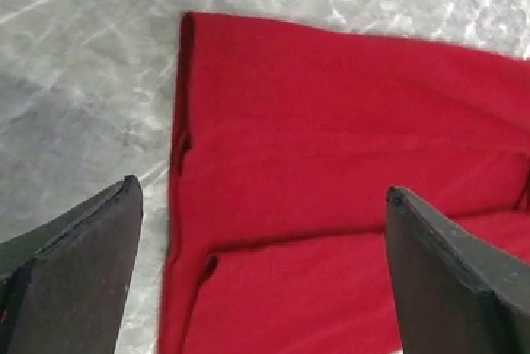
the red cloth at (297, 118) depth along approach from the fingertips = 138 millimeters
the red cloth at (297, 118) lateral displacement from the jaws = Right 12 millimeters
